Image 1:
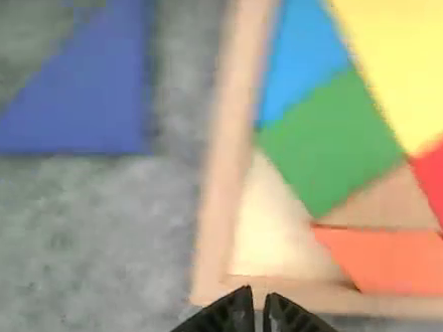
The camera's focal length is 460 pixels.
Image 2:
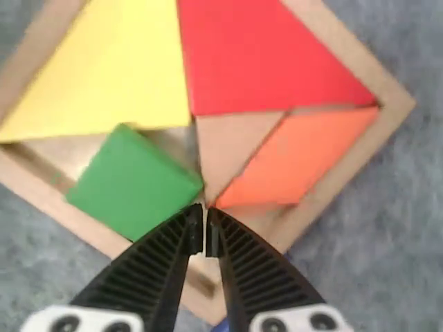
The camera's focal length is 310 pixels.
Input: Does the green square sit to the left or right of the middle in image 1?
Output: right
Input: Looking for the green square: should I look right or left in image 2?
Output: left
